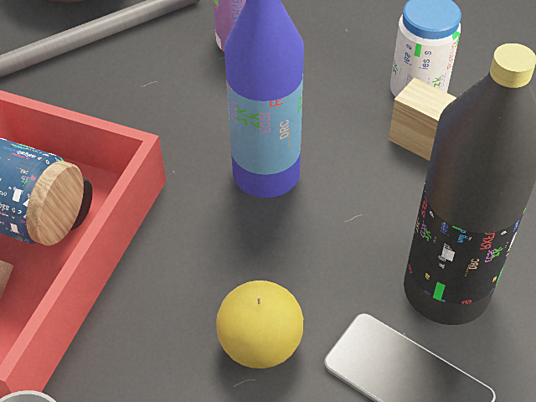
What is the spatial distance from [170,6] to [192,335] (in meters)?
0.482

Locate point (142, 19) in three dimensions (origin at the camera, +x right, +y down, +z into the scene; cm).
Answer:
(-16.3, -23.6, 109.4)

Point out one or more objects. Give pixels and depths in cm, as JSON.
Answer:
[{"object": "bottle", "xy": [475, 192], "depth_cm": 66.6}]

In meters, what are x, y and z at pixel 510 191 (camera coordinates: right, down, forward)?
(0.191, -0.008, 0.662)

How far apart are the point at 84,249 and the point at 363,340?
0.280 m

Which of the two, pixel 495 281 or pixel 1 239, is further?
pixel 1 239

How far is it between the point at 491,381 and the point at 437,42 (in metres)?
0.371

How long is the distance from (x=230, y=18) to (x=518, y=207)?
0.465 m

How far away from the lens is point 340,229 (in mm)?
899

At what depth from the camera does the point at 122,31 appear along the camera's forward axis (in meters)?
1.099

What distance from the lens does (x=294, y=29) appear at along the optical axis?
0.785 meters

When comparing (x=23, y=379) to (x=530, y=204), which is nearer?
(x=23, y=379)

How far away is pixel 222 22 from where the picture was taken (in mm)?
1026

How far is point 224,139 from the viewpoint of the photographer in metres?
0.980

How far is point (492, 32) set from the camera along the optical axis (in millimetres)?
1091

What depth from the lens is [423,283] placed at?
79.6cm

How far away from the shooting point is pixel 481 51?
3.506ft
